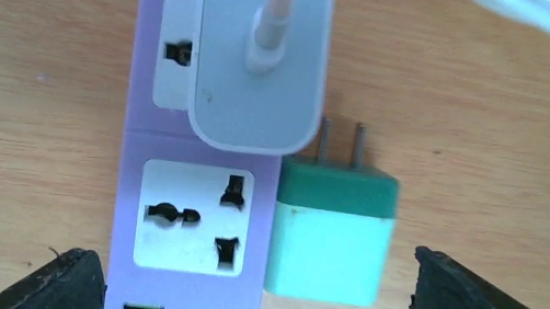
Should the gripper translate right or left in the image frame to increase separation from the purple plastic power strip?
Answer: Right.
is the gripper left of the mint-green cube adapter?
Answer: Yes.
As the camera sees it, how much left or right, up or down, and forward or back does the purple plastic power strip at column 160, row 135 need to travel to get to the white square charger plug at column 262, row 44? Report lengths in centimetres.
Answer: Right 3.0 centimeters; up 1.9 centimeters; back 4.3 centimeters.
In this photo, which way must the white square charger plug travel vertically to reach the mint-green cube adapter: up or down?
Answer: Down.
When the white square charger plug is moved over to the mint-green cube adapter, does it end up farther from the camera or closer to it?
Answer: Farther.
